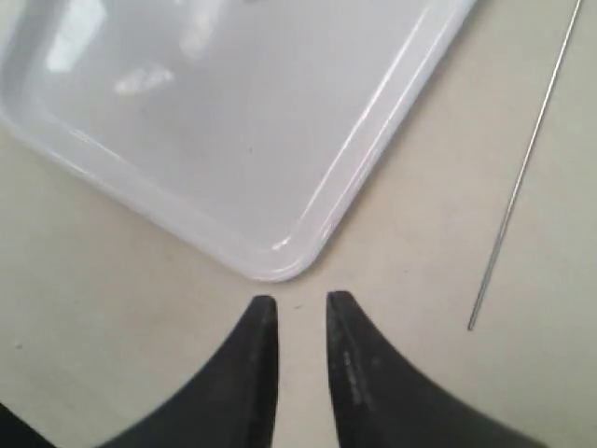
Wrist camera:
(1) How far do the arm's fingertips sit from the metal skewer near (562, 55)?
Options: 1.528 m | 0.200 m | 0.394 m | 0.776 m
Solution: 0.200 m
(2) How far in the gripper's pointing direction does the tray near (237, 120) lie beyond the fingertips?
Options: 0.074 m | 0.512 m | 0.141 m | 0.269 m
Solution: 0.141 m
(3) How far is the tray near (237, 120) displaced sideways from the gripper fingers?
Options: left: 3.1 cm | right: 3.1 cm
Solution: left: 3.1 cm
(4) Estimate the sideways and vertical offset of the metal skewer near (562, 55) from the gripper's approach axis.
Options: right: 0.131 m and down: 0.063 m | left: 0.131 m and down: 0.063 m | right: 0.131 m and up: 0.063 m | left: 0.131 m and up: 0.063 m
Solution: right: 0.131 m and up: 0.063 m
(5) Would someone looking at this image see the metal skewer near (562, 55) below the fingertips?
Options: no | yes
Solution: no
